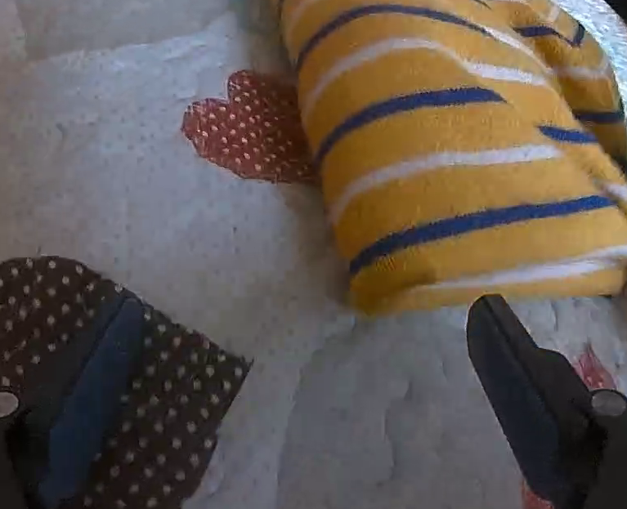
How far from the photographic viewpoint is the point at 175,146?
0.163 meters

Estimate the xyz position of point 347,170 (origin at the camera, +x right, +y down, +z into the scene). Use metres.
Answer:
(0.010, -0.026, 0.151)

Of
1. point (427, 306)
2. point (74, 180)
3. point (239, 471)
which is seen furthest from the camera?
point (427, 306)

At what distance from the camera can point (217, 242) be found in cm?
14.9

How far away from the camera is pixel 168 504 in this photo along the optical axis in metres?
0.101

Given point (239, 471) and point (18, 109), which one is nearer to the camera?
point (239, 471)

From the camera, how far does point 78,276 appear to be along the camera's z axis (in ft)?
0.406

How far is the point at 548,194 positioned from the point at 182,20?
171mm

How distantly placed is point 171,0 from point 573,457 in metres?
0.235

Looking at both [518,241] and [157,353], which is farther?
[518,241]

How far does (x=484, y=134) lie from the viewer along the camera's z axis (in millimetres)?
149

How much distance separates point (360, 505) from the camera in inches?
4.66

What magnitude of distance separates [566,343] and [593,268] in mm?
35

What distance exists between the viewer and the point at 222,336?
13.3 cm

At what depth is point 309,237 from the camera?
16.4cm

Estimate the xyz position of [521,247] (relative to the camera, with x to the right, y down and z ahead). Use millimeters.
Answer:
(63, 0, 145)

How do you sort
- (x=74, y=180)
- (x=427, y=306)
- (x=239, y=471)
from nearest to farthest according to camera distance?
1. (x=239, y=471)
2. (x=74, y=180)
3. (x=427, y=306)

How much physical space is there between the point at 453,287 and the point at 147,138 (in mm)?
110

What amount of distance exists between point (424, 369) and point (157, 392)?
0.080m

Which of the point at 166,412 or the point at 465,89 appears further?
the point at 465,89

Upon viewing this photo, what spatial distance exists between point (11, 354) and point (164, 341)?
0.131 feet

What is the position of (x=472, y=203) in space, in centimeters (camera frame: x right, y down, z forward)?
(4.7, -1.4, 14.1)

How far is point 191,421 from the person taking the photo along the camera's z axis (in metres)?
0.116
